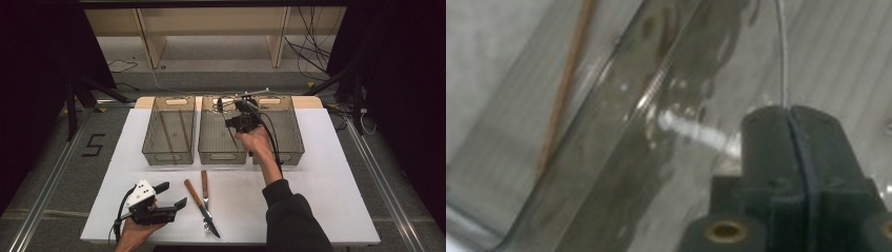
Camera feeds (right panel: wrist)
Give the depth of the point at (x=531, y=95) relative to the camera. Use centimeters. 34.3
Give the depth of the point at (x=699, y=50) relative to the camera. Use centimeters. 21.9
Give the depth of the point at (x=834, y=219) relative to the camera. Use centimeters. 7.7
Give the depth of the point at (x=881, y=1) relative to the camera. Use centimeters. 25.9
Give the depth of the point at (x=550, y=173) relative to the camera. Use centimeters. 21.2
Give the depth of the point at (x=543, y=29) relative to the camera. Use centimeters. 36.5
